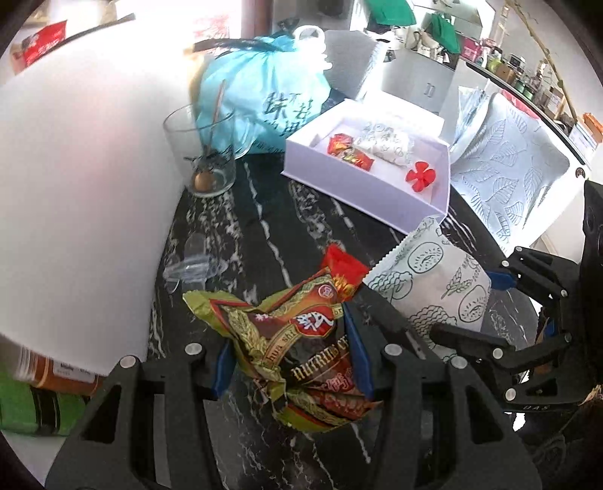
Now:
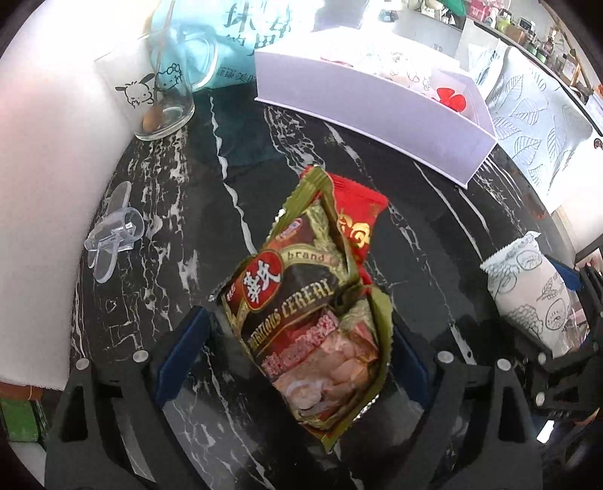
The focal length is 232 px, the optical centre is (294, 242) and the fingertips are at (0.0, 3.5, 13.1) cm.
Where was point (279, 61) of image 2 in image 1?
[302, 151]
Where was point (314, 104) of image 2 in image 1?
[324, 184]
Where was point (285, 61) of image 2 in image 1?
[306, 152]
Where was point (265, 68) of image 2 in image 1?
[292, 155]
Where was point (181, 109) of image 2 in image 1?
[223, 173]
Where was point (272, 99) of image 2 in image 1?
[294, 175]
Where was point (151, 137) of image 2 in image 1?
[203, 195]
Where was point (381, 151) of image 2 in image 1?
[368, 220]
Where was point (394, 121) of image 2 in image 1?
[378, 203]
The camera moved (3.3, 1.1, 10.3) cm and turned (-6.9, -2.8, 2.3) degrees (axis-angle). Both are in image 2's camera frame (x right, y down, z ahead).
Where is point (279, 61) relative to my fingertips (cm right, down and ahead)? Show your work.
In image 1: (302, 151)
Lens distortion: too large to triangulate
Depth by eye ≈ 15.8 cm
Right of the camera ≈ -1.3 cm
Down from the camera ≈ -15.9 cm
Offset = (right, down, depth) − fingertips = (-1.3, -15.9, 15.8) − (0.0, 3.5, 13.1) = (-1.3, -19.4, 2.7) cm
Between the fingers? no
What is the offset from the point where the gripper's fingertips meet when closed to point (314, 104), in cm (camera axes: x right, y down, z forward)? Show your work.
In image 1: (324, 184)
Lens distortion: too large to triangulate
Depth by eye ≈ 18.4 cm
Right of the camera ≈ 1.8 cm
Down from the camera ≈ -12.5 cm
Offset = (right, down, depth) − fingertips = (1.8, -12.5, 18.4) − (0.0, 3.5, 13.1) = (1.8, -16.0, 5.3) cm
Between the fingers? no
